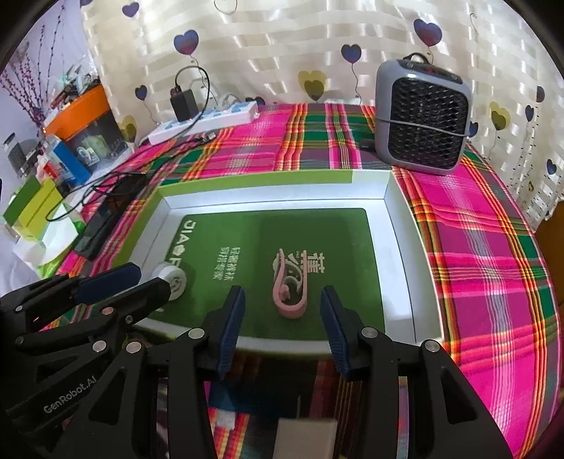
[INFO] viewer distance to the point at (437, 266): 143 mm
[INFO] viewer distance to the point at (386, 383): 49 mm
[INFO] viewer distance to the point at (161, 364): 61 mm
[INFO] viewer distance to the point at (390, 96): 165 mm
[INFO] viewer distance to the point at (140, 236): 181 mm
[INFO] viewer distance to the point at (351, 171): 174 mm
